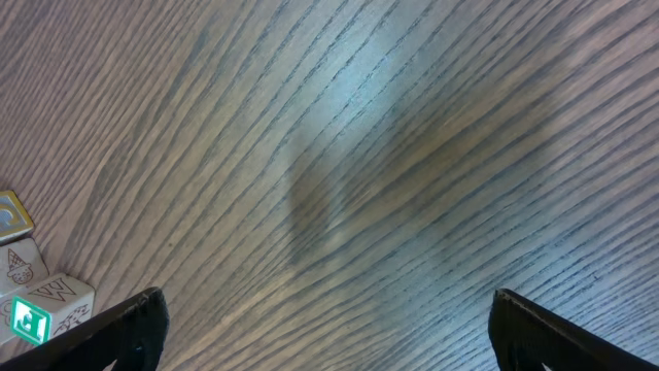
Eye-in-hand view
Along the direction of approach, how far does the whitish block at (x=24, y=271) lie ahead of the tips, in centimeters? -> The whitish block at (x=24, y=271) is 10.8 cm ahead.
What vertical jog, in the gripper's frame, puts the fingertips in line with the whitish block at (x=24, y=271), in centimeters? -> It's 7.7 cm down in the gripper's frame.
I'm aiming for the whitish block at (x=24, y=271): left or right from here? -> Should be left.
